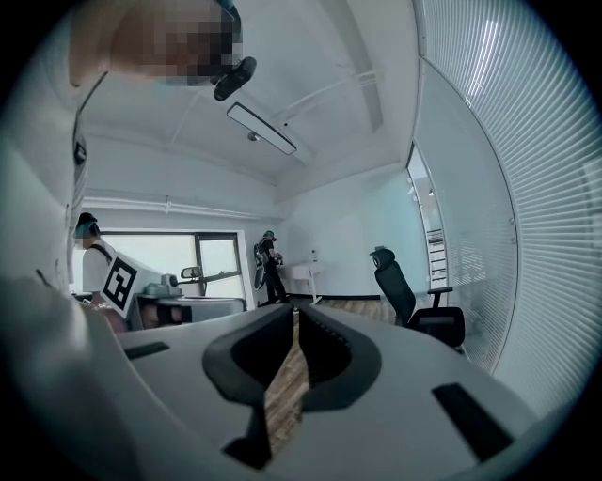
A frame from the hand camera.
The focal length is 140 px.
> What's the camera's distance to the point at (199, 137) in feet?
6.2 ft
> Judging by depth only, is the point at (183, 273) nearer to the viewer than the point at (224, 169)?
yes
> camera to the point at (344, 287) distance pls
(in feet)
9.1 ft
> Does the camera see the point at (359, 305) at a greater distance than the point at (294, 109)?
yes
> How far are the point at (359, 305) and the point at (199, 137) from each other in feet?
13.8 ft
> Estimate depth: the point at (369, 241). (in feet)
8.3 ft
